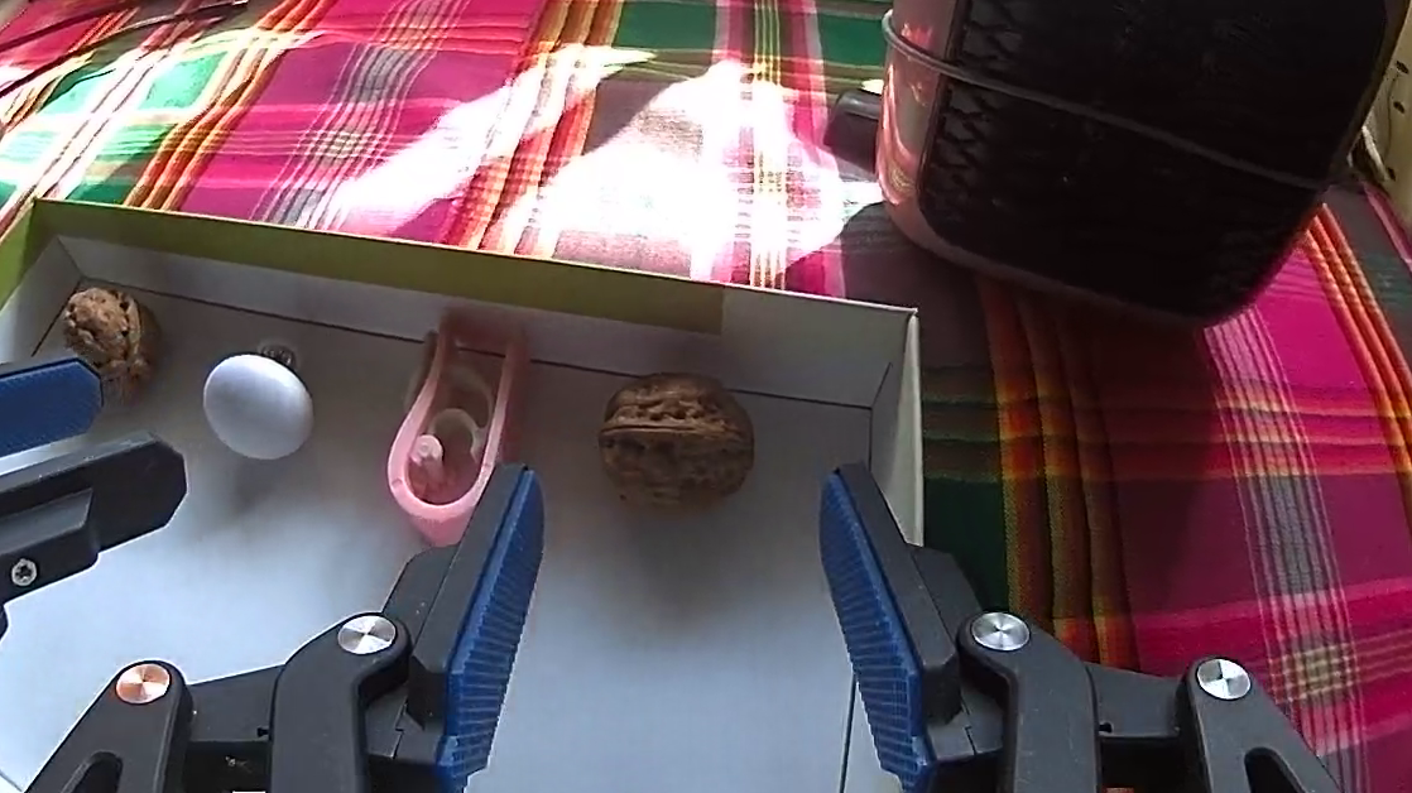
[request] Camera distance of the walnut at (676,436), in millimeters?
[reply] That's 140 mm.
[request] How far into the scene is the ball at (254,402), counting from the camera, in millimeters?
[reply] Estimated at 146 mm.
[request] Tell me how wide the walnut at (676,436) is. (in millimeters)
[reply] roughly 29 mm
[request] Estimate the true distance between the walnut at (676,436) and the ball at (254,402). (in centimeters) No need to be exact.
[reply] Approximately 9 cm.
